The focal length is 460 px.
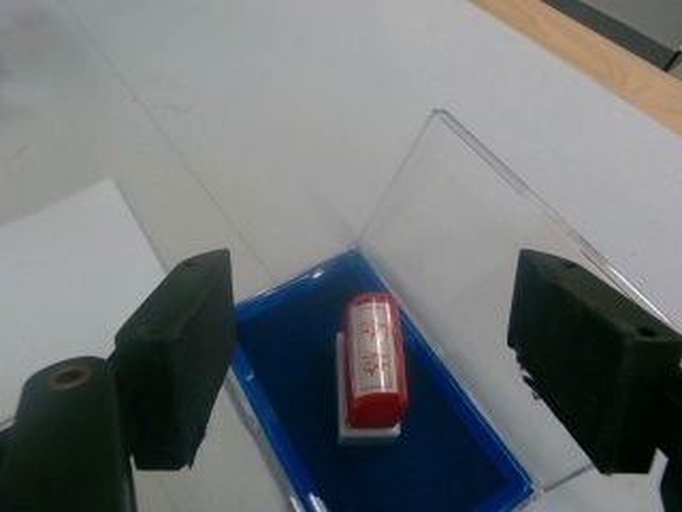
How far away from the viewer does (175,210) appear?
0.876 feet

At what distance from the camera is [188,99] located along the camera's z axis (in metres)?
0.32

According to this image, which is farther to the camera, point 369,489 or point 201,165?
point 201,165

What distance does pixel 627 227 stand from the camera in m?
0.28

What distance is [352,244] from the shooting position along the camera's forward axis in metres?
0.26

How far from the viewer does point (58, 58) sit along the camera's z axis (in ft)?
1.11

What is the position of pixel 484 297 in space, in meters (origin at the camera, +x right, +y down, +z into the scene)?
(0.076, 0.022, 0.248)

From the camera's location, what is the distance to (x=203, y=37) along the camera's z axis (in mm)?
362

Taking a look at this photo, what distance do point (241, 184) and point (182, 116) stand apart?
7.6 cm

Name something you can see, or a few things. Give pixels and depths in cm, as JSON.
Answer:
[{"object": "case", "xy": [297, 361], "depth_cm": 20.6}, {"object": "stamp", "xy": [371, 357], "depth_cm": 15.7}]

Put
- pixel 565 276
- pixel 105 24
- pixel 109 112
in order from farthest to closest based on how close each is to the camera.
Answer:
1. pixel 105 24
2. pixel 109 112
3. pixel 565 276

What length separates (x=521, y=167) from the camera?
0.30 metres

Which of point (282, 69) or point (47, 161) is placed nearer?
point (47, 161)

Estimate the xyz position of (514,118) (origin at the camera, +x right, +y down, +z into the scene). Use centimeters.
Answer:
(12.3, -9.8, 33.1)

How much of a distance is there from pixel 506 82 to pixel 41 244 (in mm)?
333

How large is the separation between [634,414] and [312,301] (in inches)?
6.43

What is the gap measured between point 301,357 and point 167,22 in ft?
1.02

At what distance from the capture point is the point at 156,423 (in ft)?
0.23
